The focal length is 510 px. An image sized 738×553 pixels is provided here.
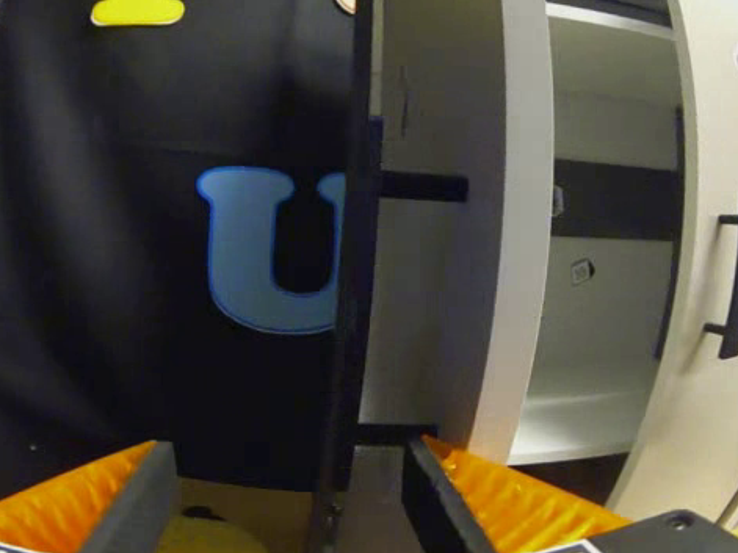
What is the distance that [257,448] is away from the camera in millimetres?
889

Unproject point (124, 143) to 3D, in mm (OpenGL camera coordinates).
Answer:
(-418, 255, -758)

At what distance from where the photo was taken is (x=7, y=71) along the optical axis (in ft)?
2.117

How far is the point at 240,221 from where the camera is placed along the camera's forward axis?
0.827 metres

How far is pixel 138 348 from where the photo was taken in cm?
82.1

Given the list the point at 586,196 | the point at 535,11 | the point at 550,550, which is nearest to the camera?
the point at 550,550

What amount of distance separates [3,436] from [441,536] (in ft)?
3.202

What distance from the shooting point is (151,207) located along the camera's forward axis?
788mm

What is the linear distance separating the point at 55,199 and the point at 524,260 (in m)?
0.838

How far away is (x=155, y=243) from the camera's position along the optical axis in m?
0.800

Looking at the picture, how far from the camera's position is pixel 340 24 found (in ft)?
2.666

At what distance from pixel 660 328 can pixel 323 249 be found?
591mm

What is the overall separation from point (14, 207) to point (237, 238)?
1.341 feet

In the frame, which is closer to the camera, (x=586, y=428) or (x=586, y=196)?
(x=586, y=428)

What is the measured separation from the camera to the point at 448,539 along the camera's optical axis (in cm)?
10.7

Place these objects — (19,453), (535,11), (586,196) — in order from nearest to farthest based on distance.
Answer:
(535,11), (586,196), (19,453)

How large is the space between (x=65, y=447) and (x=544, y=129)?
1027 mm

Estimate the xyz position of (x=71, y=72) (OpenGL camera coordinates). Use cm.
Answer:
(-52.3, 40.2, -70.4)

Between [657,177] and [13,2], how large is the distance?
3.886 ft

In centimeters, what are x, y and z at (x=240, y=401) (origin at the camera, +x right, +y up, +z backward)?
(-22.6, -26.6, -87.1)

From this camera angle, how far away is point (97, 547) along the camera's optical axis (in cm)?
8.2

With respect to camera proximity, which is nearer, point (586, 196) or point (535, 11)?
point (535, 11)

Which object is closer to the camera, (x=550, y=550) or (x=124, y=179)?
(x=550, y=550)
